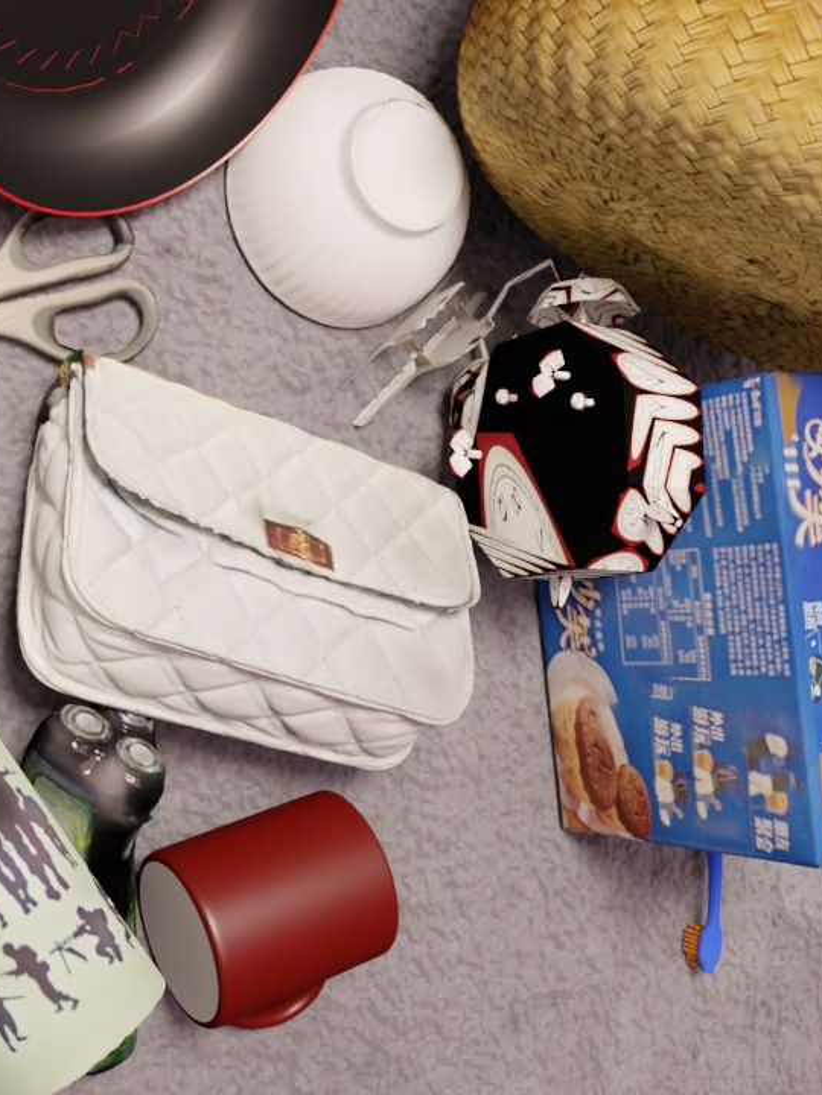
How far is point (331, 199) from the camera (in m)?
0.595
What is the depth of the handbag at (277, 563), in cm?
57.0
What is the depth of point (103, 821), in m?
0.521
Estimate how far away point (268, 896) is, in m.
0.545
